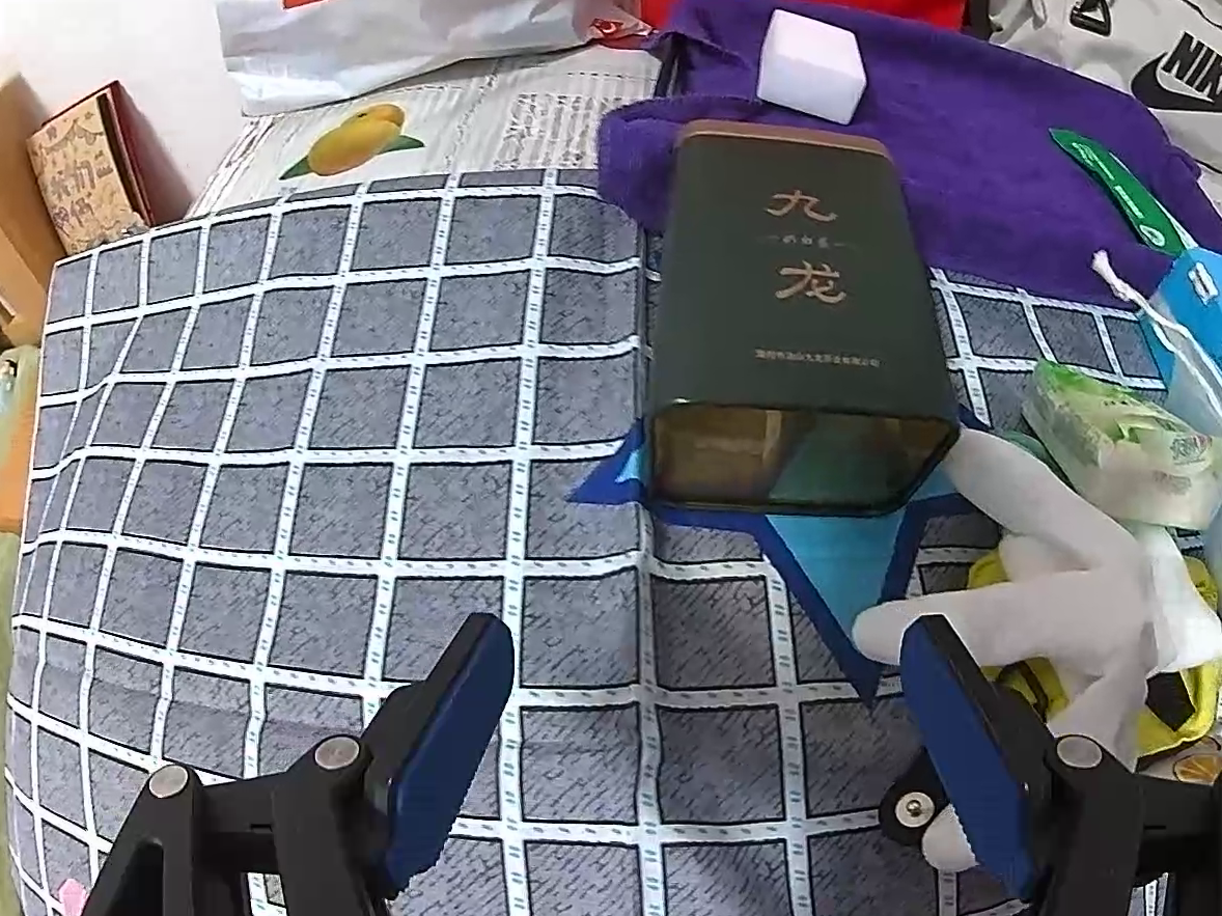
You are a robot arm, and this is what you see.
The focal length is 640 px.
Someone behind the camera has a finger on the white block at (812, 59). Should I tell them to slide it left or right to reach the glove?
right
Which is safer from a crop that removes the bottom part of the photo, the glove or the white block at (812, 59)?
the white block
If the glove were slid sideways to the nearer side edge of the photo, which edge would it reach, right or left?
right
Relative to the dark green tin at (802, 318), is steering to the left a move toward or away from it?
away from
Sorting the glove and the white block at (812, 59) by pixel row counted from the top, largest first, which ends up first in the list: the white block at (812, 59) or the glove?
the glove
